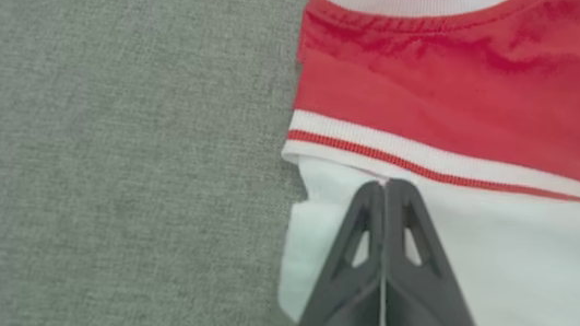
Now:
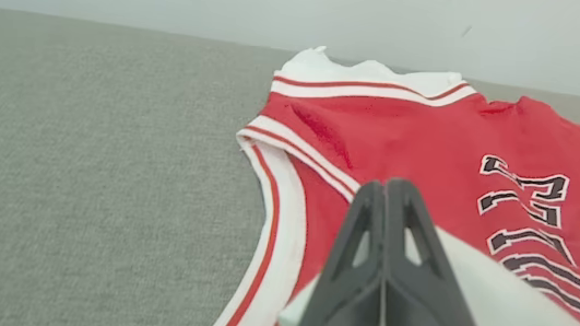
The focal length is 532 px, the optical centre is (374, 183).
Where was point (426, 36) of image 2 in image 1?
out of view
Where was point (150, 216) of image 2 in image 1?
out of view
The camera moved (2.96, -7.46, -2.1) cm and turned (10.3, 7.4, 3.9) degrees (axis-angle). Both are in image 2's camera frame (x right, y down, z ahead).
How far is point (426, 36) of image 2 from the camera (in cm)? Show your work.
Same point in image 1: out of view, so can't triangulate
Depth by eye ≈ 67.5 cm
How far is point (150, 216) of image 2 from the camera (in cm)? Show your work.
Same point in image 1: out of view, so can't triangulate
Depth by eye ≈ 26.0 cm
